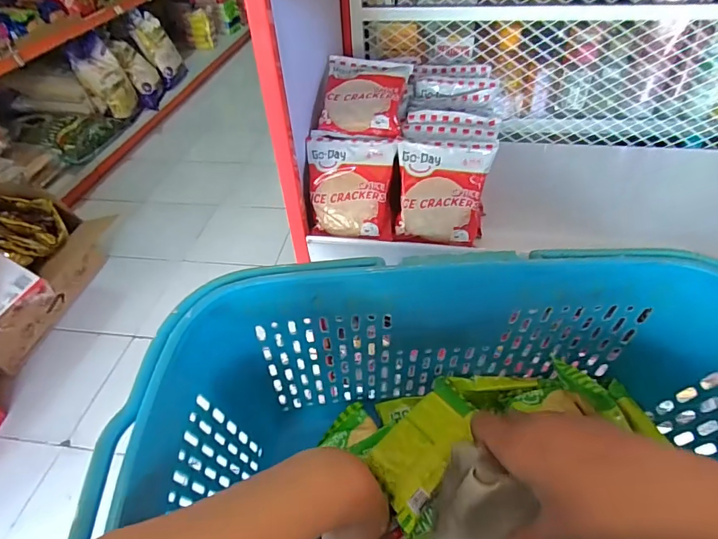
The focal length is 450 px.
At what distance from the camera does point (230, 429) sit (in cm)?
33.3

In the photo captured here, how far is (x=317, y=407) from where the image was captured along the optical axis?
41.7 cm

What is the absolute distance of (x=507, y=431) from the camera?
0.885 feet

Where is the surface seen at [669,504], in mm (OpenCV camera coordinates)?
(136, 103, 195)

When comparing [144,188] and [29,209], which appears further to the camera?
[144,188]

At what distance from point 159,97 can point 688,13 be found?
7.128ft

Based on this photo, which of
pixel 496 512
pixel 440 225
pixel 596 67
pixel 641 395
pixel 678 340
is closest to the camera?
pixel 496 512

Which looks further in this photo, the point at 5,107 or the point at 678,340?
the point at 5,107

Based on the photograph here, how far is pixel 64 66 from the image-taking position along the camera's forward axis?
1805 mm

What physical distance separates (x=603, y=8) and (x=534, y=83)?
10.5 cm

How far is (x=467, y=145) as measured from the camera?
43.3 centimetres

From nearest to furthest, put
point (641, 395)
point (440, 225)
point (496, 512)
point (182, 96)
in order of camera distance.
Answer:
point (496, 512) → point (641, 395) → point (440, 225) → point (182, 96)

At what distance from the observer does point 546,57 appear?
22.26 inches

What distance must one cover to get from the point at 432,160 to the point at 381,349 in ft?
0.636

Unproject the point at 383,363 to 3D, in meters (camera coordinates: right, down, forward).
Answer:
(0.021, 0.079, 0.373)

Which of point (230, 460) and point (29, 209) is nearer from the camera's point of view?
point (230, 460)

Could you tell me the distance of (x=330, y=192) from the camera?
18.00 inches

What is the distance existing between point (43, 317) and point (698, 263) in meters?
1.411

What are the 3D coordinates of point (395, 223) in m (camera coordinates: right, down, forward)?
(0.038, -0.048, 0.469)

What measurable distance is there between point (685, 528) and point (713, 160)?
61.0cm

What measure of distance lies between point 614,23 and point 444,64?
0.203 metres

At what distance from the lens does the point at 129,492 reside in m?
0.215

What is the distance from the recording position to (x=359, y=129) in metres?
0.457
